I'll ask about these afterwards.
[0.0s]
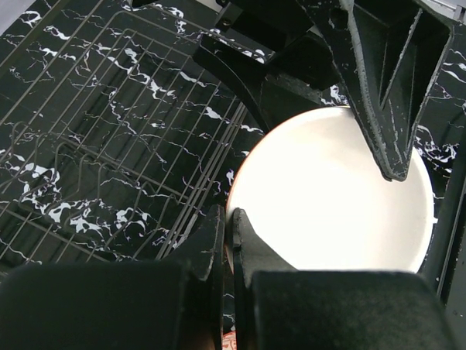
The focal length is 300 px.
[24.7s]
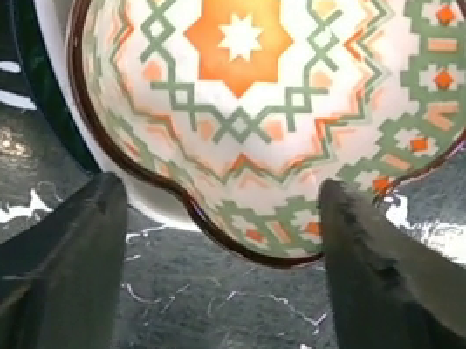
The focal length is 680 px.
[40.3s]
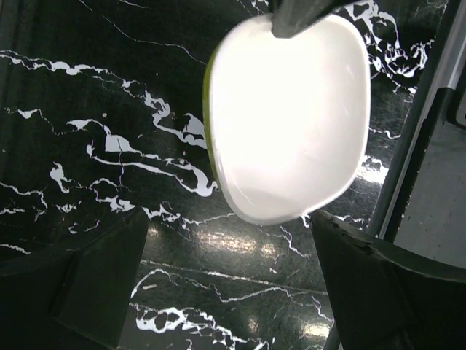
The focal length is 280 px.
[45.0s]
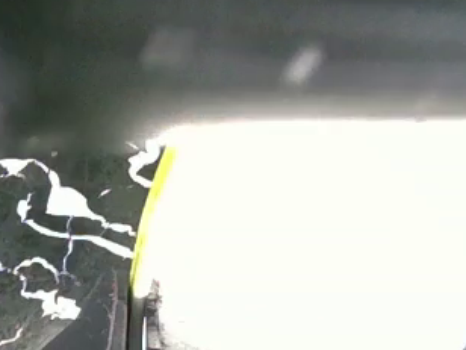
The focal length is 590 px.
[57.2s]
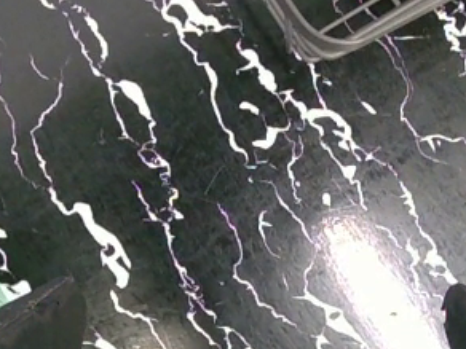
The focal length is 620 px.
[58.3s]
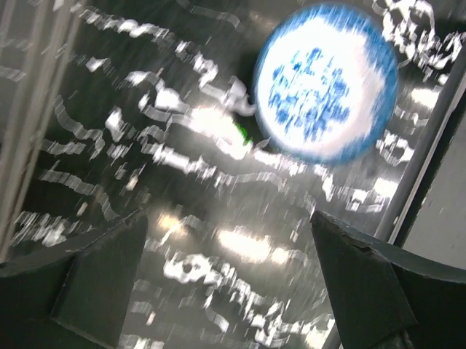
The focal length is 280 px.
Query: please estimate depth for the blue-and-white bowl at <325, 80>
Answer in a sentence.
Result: From where the picture was taken, the blue-and-white bowl at <325, 80> is about 239 mm away.
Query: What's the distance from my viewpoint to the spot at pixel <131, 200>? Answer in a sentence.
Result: Relative to the camera, the spot at pixel <131, 200> sits at a depth of 255 mm.
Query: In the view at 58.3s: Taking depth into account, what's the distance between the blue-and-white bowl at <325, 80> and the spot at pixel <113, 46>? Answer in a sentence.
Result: The distance of the blue-and-white bowl at <325, 80> from the spot at pixel <113, 46> is about 179 mm.
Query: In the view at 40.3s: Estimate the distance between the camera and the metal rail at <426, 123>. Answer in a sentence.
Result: From where the picture was taken, the metal rail at <426, 123> is about 293 mm away.
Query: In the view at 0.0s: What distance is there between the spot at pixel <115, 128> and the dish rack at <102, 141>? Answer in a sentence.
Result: Going straight from the spot at pixel <115, 128> to the dish rack at <102, 141> covers 25 mm.
